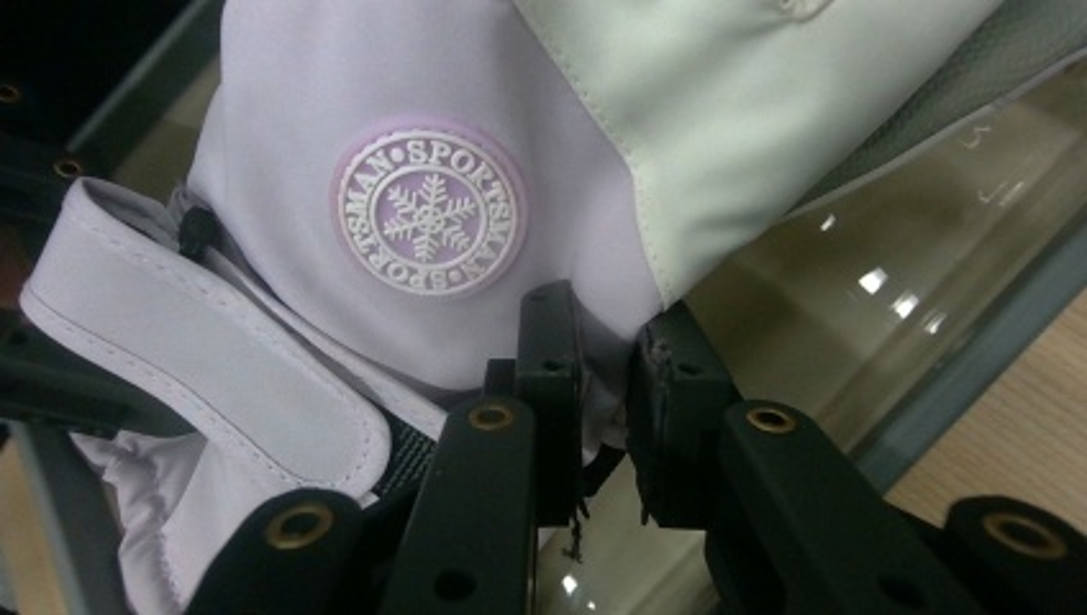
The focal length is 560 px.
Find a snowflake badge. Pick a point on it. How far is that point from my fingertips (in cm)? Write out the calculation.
Where the fingertips would meet: pixel (586, 349), depth ≈ 11.2 cm
Snowflake badge: pixel (429, 196), depth ≈ 9.2 cm
Forward = object depth − fingertip depth = 9.2 − 11.2 = -2.0 cm
Right of the fingertips ≈ -2.8 cm
Down from the fingertips ≈ -2.7 cm
Total distance = √(forward² + right² + down²) = √((-2.0)² + (-2.8)² + (-2.7)²) = 4.4 cm
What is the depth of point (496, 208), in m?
0.09
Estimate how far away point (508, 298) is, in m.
0.10
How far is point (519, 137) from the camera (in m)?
0.09
